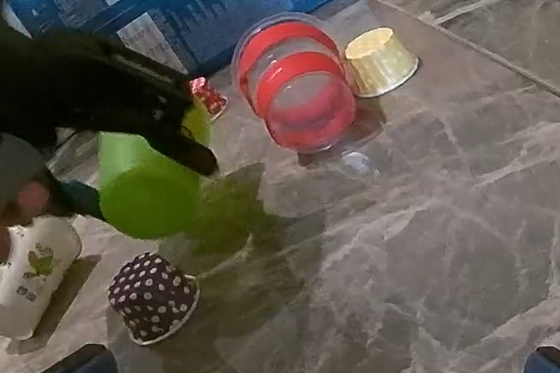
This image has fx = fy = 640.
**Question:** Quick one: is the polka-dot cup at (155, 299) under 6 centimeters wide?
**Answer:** Yes

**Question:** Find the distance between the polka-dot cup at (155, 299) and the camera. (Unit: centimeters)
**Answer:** 31.7 centimeters

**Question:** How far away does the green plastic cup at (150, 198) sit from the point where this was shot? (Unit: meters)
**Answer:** 0.336 meters

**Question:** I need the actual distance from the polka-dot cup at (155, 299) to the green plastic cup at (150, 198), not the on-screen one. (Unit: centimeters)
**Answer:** 5.6 centimeters

